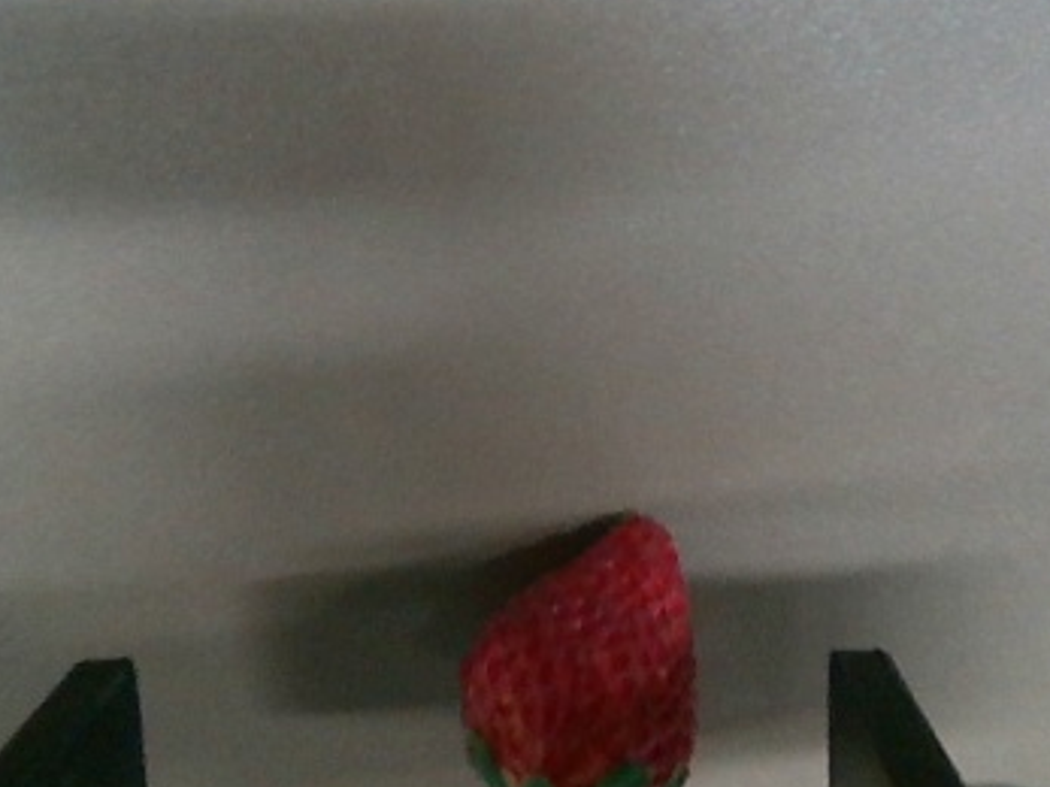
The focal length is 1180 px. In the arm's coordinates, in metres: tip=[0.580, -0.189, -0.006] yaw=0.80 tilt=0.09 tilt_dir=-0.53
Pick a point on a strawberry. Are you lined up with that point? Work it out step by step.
Strawberry: at (579, 676)
Where the gripper would land: (487, 676)
Gap right in the picture ≈ 0.012 m
Gap up in the picture ≈ 0.015 m
Picture right, in the arm's axes = (cos(yaw), sin(yaw)) = (cos(0.80), sin(0.80)) = (0.697, 0.717)
Picture up, in the arm's axes = (-sin(yaw), cos(yaw)) = (-0.717, 0.697)
Move = gap right × picture right + gap up × picture up = 0.012 × (0.697, 0.717) + 0.015 × (-0.717, 0.697) = (-0.002, 0.019) m
New position = tip + move = (0.580, -0.189) + (-0.002, 0.019) = (0.578, -0.170) m
Distance to move = √((-0.002)² + 0.019²) = 0.019 m
Lined up (within 0.02 m)? 0.019 < 0.02, so yes
